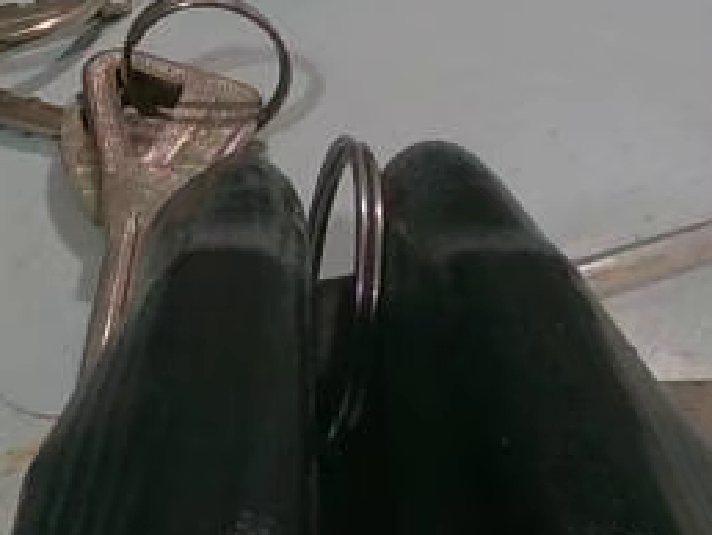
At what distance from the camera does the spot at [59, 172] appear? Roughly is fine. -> 13 cm
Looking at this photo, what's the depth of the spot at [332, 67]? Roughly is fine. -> 14 cm
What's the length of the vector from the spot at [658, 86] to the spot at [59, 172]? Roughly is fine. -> 7 cm
